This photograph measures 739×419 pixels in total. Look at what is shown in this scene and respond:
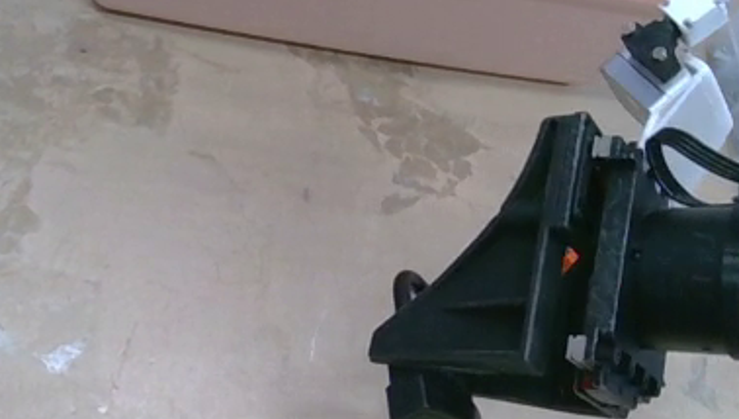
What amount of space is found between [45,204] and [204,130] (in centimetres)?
11.9

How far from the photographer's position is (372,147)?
0.586m

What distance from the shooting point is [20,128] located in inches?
18.61

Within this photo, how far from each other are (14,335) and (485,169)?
1.156 feet

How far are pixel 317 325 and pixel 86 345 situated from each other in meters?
0.134

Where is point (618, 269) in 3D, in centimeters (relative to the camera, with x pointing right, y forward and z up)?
(8.8, 31.4, -2.2)

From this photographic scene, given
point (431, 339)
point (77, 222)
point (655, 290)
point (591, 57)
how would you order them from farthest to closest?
point (591, 57) → point (77, 222) → point (431, 339) → point (655, 290)

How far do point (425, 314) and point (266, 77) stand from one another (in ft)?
0.904

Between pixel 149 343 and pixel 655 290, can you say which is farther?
pixel 149 343

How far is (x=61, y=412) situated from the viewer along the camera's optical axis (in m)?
0.391

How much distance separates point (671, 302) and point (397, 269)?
0.772 ft

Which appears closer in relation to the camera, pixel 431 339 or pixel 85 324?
pixel 431 339

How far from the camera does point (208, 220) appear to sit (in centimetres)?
49.3

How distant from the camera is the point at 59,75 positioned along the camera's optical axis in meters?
0.506

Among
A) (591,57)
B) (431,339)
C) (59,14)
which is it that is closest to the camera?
(431,339)

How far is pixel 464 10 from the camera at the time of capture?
59.6 cm

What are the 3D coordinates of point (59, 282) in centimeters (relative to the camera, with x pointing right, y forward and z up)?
(-16.5, 42.9, -3.8)

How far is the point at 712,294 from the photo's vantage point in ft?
1.015

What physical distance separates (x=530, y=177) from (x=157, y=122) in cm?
26.4

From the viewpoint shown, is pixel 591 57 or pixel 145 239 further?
pixel 591 57

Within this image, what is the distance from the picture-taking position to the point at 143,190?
1.593ft

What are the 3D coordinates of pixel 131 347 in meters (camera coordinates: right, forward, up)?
(-0.125, 0.426, -0.072)

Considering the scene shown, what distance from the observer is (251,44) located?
591mm
